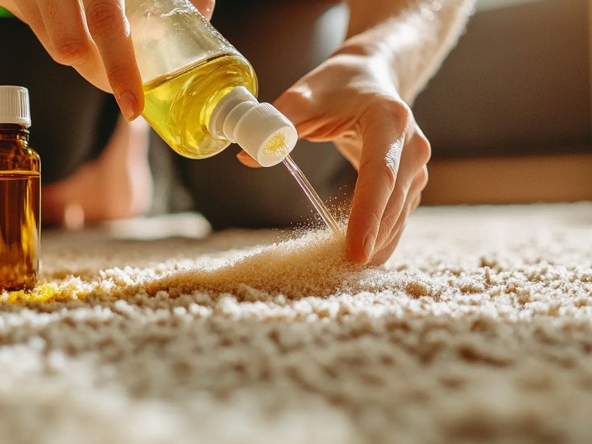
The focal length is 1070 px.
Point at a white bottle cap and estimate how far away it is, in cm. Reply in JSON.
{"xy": [254, 126], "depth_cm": 47.3}
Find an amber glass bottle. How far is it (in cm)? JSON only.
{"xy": [6, 196], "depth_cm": 51.9}
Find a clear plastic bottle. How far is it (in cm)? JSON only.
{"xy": [197, 78], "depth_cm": 50.7}
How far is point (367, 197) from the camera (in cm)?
51.1
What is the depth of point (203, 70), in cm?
50.7
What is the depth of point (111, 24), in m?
0.482
